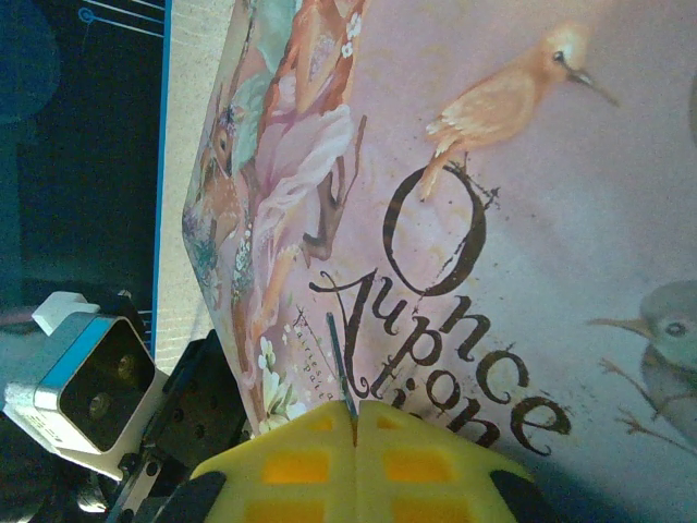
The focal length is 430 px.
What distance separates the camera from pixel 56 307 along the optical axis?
17.1 centimetres

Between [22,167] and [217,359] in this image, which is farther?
[22,167]

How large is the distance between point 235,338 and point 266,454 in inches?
3.96

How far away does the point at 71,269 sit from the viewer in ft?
2.089

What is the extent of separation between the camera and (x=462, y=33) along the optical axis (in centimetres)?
7.7

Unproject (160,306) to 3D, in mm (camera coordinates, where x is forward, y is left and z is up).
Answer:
(627, 280, -60)

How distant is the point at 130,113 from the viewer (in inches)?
24.79

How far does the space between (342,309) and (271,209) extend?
46mm

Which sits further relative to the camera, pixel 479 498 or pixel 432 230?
pixel 432 230

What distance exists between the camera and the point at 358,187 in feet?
0.336

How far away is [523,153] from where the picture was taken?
0.068 metres

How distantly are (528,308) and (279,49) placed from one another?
107mm

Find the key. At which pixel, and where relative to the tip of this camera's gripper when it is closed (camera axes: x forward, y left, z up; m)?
[338,354], offset (0.019, 0.005, 0.011)

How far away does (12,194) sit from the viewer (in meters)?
0.573

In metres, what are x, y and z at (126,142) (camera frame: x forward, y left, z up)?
(0.636, 0.336, 0.186)

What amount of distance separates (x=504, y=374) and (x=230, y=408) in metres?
0.186

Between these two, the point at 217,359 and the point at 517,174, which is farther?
the point at 217,359

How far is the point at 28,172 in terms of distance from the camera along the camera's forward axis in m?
0.577
